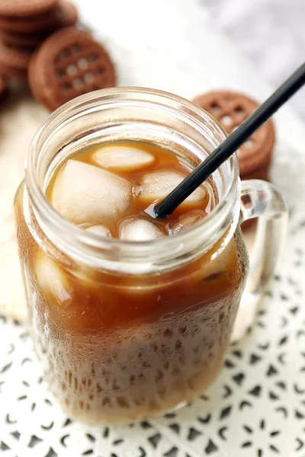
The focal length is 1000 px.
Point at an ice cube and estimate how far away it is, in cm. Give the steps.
Pixel: (89, 193)
Endpoints: (52, 189), (130, 198)
Size in the image = √((130 - 52)² + (198 - 189)²) = 79 px
Actual size ≈ 2.8 cm
Distance = focal length × actual size / size in the image = 1000 × 2.8 / 79 = 35.4 cm
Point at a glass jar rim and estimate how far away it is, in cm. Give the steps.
Pixel: (115, 244)
Endpoints: (25, 166), (239, 187)
Size in the image = √((239 - 25)² + (187 - 166)²) = 215 px
Actual size ≈ 7.1 cm
Distance = focal length × actual size / size in the image = 1000 × 7.1 / 215 = 33.0 cm
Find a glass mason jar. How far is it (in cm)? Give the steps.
Pixel: (143, 286)
Endpoints: (125, 421), (152, 90)
Size in the image = √((152 - 125)² + (421 - 90)²) = 332 px
Actual size ≈ 11.9 cm
Distance = focal length × actual size / size in the image = 1000 × 11.9 / 332 = 35.8 cm
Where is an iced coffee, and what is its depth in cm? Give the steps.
Pixel: (125, 308)
Endpoints: (118, 141), (139, 420)
Size in the image = √((139 - 118)² + (420 - 141)²) = 280 px
Actual size ≈ 10.0 cm
Distance = focal length × actual size / size in the image = 1000 × 10.0 / 280 = 35.7 cm
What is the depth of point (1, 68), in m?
0.517
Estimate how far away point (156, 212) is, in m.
0.351
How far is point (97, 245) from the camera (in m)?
0.320
